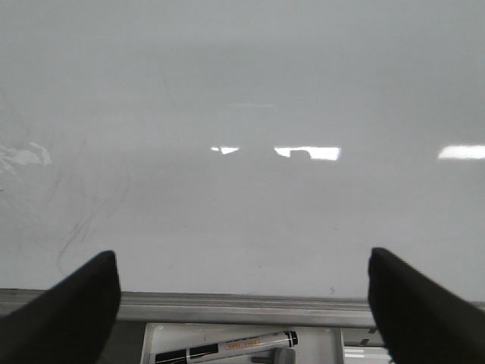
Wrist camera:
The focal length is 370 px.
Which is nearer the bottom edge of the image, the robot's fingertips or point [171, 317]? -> point [171, 317]
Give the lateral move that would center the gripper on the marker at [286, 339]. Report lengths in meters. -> 0.044 meters to the right
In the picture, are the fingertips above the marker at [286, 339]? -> yes
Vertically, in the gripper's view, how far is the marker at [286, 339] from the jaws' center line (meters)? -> 0.218 meters down
